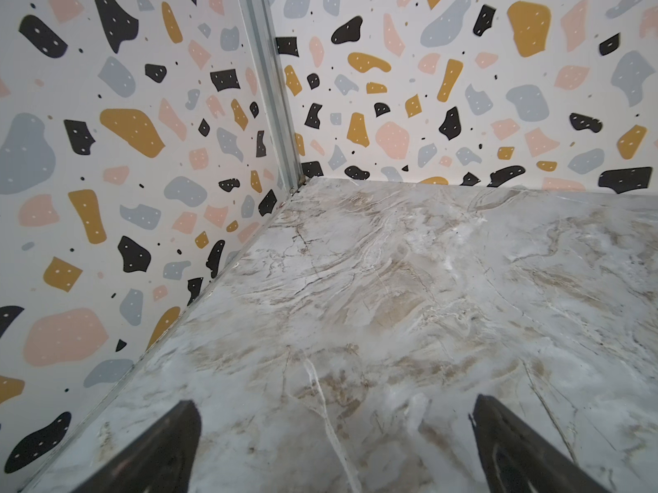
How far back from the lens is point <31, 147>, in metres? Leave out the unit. 0.243
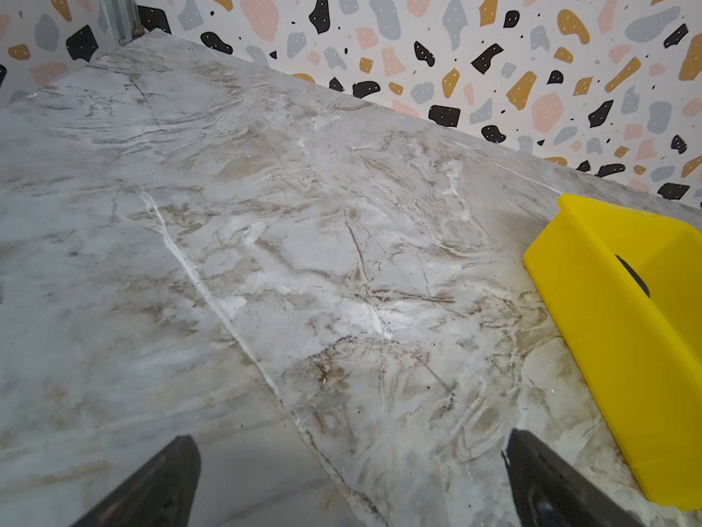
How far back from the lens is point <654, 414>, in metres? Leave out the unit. 0.202
